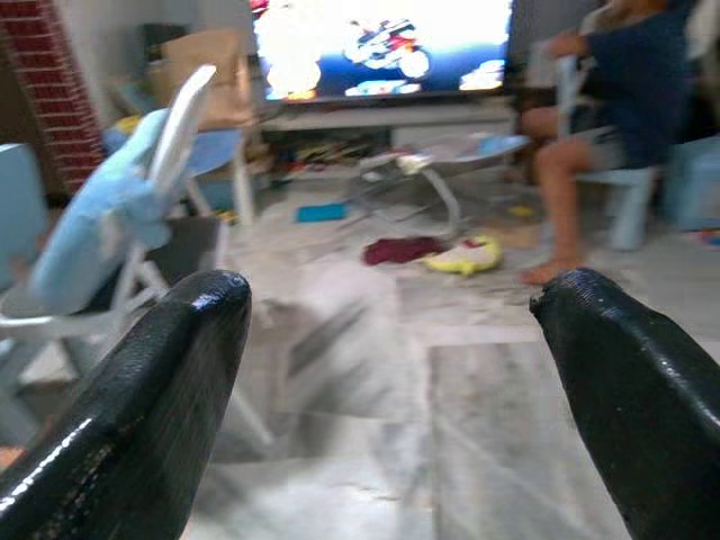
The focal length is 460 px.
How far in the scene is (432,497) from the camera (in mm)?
886

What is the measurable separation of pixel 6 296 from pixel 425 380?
0.900 m

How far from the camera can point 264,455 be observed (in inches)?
38.61

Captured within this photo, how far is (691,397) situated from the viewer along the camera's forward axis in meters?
0.061

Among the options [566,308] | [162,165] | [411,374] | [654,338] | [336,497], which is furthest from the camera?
[411,374]

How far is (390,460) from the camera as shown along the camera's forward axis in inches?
37.55

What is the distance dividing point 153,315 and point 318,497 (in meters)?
0.936

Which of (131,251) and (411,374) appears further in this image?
(411,374)

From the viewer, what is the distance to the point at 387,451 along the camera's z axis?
972 mm

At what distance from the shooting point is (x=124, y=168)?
694 mm

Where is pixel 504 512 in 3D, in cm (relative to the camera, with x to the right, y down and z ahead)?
(27.5, 47.0, 85.6)

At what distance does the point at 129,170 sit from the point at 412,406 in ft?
2.538

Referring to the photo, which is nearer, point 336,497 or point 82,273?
point 82,273

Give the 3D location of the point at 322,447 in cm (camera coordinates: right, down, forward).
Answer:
(-8.2, 39.9, 99.0)

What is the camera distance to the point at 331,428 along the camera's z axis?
3.379 ft

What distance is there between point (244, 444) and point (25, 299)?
52.0cm

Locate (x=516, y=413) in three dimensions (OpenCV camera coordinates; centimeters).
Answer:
(35.9, 34.0, 103.4)

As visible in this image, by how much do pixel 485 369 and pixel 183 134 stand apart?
883 millimetres

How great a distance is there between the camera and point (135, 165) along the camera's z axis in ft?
2.327

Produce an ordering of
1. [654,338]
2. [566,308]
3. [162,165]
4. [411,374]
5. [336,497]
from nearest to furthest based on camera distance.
[654,338] → [566,308] → [162,165] → [336,497] → [411,374]

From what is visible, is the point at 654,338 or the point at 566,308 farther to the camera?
the point at 566,308

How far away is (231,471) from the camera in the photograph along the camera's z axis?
0.950 m

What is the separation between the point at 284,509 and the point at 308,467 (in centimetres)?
9.6
